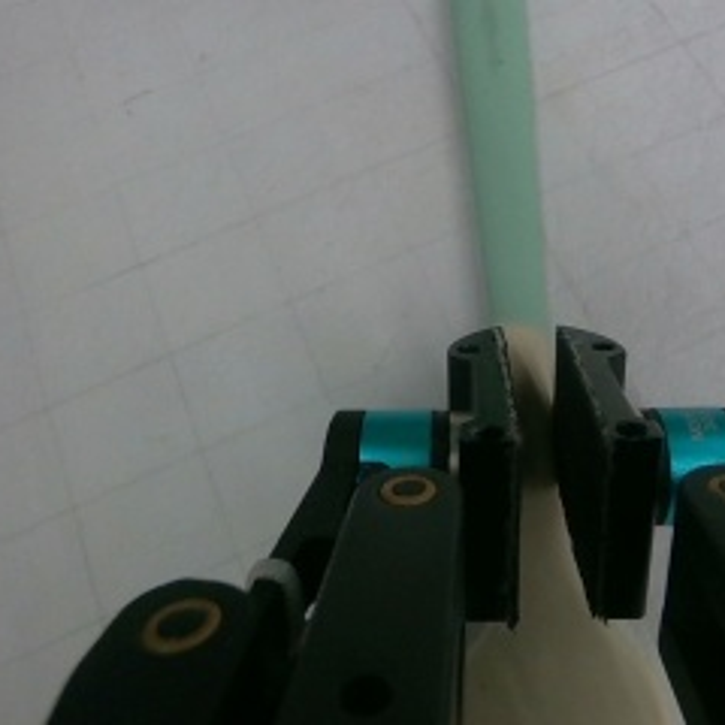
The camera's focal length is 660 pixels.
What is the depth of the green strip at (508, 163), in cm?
12.6
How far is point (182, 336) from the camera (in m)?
0.120
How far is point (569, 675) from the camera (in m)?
0.084
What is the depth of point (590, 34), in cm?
13.8
